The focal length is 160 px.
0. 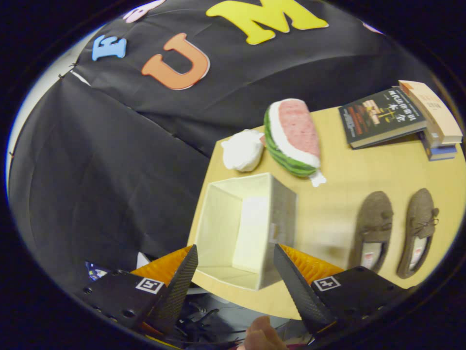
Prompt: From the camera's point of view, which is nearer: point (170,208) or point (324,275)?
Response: Point (324,275).

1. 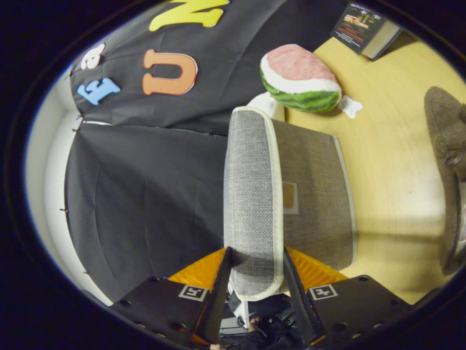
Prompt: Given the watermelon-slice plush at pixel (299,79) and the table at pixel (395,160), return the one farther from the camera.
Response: The watermelon-slice plush.

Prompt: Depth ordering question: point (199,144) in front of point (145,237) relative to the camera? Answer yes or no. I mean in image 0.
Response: No.

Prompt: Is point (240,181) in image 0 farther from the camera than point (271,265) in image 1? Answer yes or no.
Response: Yes.

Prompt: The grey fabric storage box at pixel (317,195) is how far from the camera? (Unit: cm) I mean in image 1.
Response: 17.9 cm.

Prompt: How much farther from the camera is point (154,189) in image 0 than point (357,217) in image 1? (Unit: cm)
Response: 72.0 cm.

